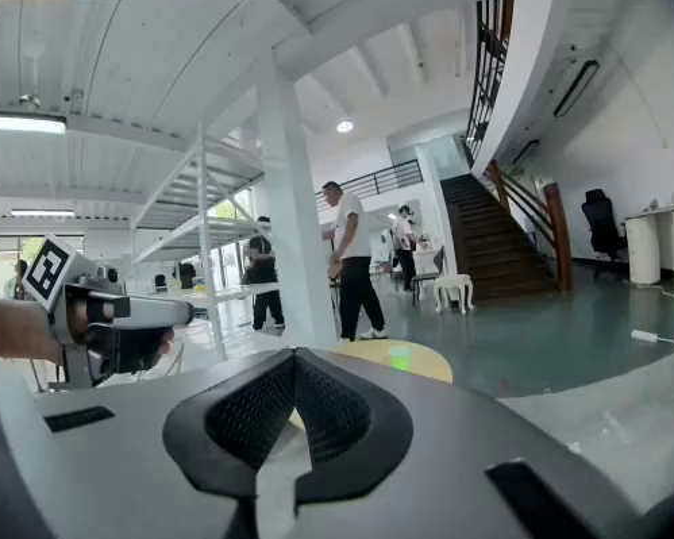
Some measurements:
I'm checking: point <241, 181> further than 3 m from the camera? no
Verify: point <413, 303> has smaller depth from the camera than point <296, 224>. no
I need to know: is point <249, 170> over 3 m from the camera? no
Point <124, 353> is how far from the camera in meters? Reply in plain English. About 0.12 m from the camera.
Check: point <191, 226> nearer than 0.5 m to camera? no
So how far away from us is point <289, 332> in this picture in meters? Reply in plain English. I'd estimate 1.25 m.
